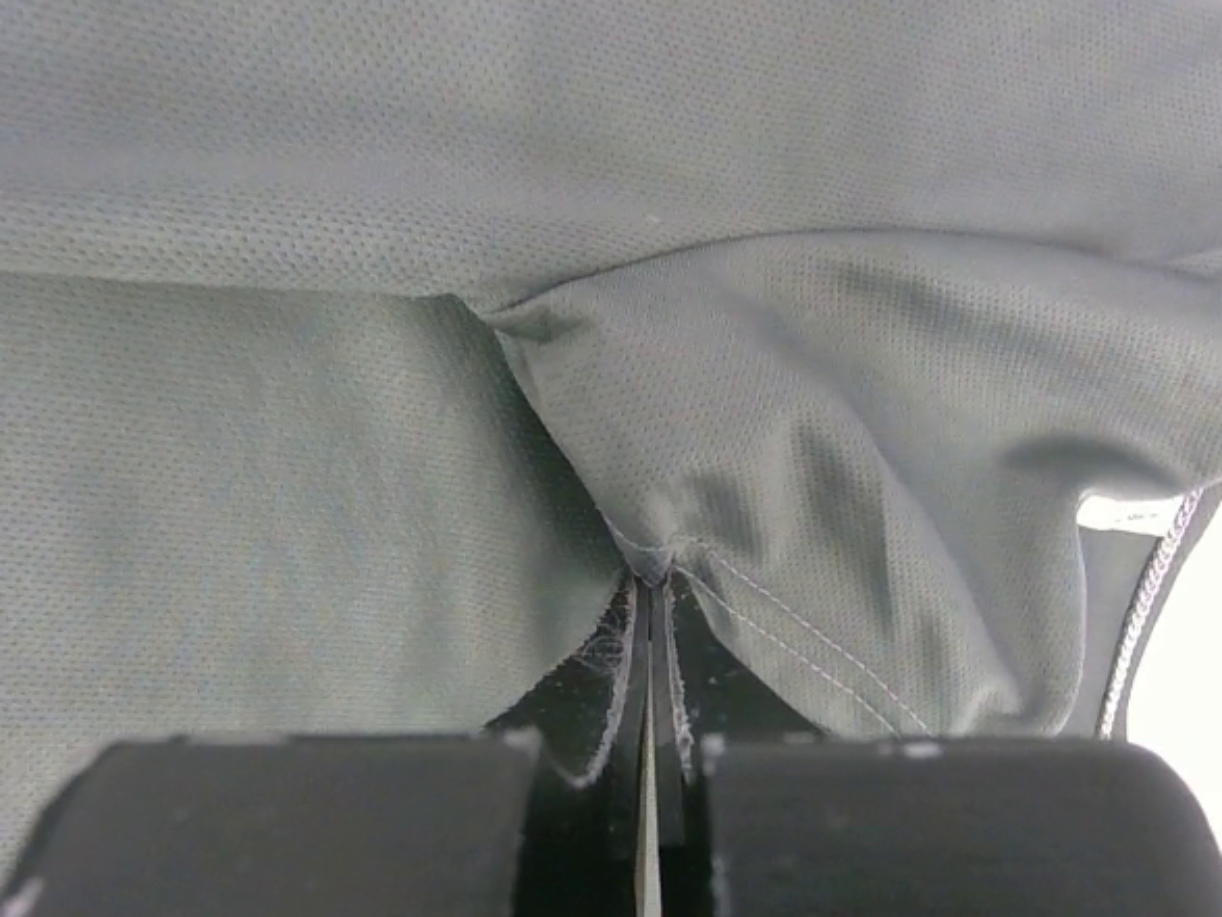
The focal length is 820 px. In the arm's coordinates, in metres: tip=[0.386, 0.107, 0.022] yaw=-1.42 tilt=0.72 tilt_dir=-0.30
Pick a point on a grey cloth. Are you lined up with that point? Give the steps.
Grey cloth: pixel (857, 273)
Where the gripper would land if lowered straight down: (633, 574)
Gap right in the picture ≈ 0.042 m
Gap up in the picture ≈ 0.057 m
Picture right, in the arm's axes = (cos(yaw), sin(yaw)) = (cos(-1.42), sin(-1.42)) = (0.150, -0.989)
Picture up, in the arm's axes = (-sin(yaw), cos(yaw)) = (0.989, 0.150)
Move = gap right × picture right + gap up × picture up = 0.042 × (0.150, -0.989) + 0.057 × (0.989, 0.150) = (0.063, -0.033) m
Goal = tip + move = (0.386, 0.107) + (0.063, -0.033) = (0.449, 0.074) m
Distance to move = √(0.063² + (-0.033)²) = 0.071 m
Lined up (within 0.02 m)? 0.071 ≥ 0.02, so no
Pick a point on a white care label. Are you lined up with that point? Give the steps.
White care label: pixel (1125, 518)
Where the gripper would land if lowered straight down: (633, 574)
Gap right in the picture ≈ 0.131 m
Gap up in the picture ≈ -0.003 m
Picture right, in the arm's axes = (cos(yaw), sin(yaw)) = (cos(-1.42), sin(-1.42)) = (0.150, -0.989)
Picture up, in the arm's axes = (-sin(yaw), cos(yaw)) = (0.989, 0.150)
Move = gap right × picture right + gap up × picture up = 0.131 × (0.150, -0.989) + (-0.003) × (0.989, 0.150) = (0.017, -0.130) m
Goal = tip + move = (0.386, 0.107) + (0.017, -0.130) = (0.403, -0.023) m
Distance to move = √(0.017² + (-0.130)²) = 0.131 m
Lined up (within 0.02 m)? 0.131 ≥ 0.02, so no
